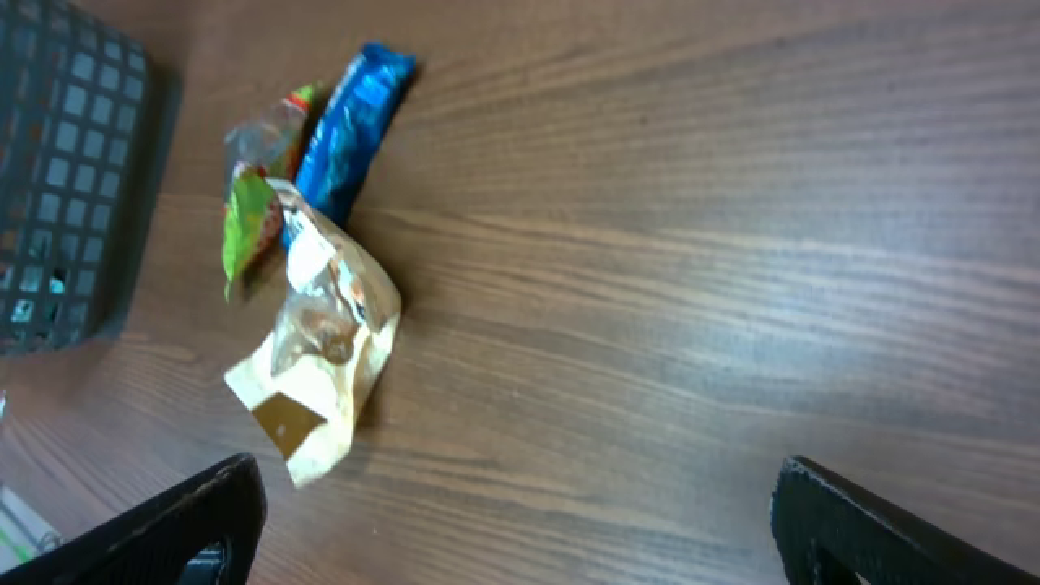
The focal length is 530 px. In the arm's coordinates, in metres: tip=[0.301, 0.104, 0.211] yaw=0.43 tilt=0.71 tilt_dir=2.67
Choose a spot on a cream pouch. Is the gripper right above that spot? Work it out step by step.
Cream pouch: at (317, 351)
Going straight down, the gripper lands at: (707, 394)
Offset right in the picture ≈ -0.273 m
Offset up in the picture ≈ 0.021 m
Picture right, in the arm's axes = (cos(yaw), sin(yaw)) = (cos(0.43), sin(0.43)) = (0.909, 0.417)
Picture up, in the arm's axes = (-sin(yaw), cos(yaw)) = (-0.417, 0.909)
Move = offset right * picture right + offset up * picture up = -0.273 * (0.909, 0.417) + 0.021 * (-0.417, 0.909) = (-0.257, -0.095) m
New position = tip + move = (0.301, 0.104) + (-0.257, -0.095) = (0.044, 0.009) m
Distance to move = sqrt((-0.257)^2 + (-0.095)^2) = 0.274 m
Lined up (within 0.02 m)? 0.274 >= 0.02, so no
